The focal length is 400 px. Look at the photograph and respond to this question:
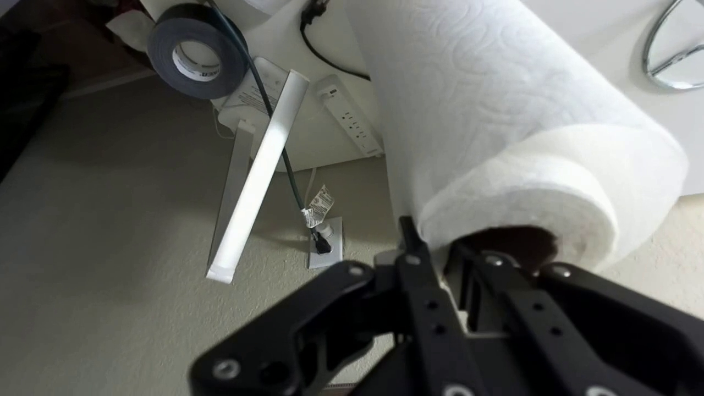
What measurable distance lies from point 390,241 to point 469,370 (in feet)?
2.314

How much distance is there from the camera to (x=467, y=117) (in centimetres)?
12.9

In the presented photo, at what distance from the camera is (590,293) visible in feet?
0.358

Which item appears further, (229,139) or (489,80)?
(229,139)

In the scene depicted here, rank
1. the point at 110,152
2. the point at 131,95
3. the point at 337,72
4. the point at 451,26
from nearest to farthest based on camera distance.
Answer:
the point at 451,26 < the point at 337,72 < the point at 110,152 < the point at 131,95

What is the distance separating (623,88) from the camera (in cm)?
41.3

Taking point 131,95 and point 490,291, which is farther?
point 131,95

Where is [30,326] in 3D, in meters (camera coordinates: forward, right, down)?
(0.903, -0.725, 0.284)

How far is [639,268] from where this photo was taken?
24.43 inches

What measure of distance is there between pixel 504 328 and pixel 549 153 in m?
0.053

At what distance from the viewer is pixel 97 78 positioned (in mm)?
1544

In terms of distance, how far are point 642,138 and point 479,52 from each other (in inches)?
2.26

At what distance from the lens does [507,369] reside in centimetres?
8.5

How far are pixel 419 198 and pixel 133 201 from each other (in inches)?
43.19

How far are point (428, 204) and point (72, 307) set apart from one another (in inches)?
40.82

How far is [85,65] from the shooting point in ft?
5.004

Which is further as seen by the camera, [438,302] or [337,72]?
[337,72]

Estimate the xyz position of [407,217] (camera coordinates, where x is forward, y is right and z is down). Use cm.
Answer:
(16.1, 2.1, 0.7)

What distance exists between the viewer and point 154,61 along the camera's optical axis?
2.204ft

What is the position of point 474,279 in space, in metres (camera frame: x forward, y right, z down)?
(0.123, 0.037, 0.024)

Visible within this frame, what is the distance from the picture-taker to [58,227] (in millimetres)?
1084

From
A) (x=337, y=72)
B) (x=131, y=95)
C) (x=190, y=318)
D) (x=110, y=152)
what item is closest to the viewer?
(x=337, y=72)

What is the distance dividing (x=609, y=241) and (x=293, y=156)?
81.1 centimetres
